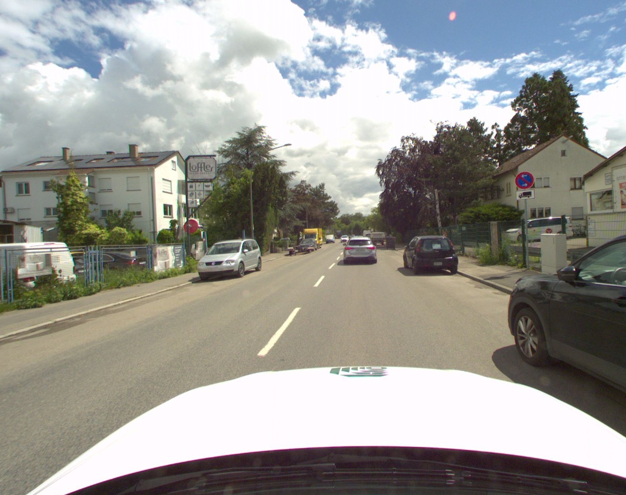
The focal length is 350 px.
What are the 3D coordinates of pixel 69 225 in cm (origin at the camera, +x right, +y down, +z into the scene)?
(-2165, -205, 3443)

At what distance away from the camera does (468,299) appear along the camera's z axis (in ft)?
25.2

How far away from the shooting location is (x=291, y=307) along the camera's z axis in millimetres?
7674

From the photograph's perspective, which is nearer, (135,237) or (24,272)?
(24,272)

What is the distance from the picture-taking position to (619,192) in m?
15.5

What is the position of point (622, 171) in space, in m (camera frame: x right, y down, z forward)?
(15.05, -3.60, 15.12)

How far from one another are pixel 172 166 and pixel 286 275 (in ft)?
113

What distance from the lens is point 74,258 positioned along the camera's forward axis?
466 inches

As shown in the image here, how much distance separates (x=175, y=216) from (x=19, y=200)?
1495cm

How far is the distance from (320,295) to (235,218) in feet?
83.9

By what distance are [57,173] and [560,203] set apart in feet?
163

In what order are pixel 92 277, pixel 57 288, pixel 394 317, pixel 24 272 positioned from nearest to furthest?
pixel 394 317 → pixel 24 272 → pixel 57 288 → pixel 92 277

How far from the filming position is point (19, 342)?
670 cm

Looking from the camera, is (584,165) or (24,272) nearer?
(24,272)

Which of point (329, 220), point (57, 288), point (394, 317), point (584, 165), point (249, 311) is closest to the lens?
point (394, 317)

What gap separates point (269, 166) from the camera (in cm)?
3293

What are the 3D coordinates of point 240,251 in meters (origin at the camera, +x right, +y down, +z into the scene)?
(-3.04, 0.15, 15.62)

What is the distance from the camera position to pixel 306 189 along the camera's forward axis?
68.5 metres

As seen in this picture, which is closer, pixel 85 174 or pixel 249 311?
pixel 249 311

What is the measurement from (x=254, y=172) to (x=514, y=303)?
99.3 ft

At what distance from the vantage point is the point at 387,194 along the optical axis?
41.9 meters

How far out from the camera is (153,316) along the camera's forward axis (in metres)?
7.75

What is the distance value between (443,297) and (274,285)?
214 inches
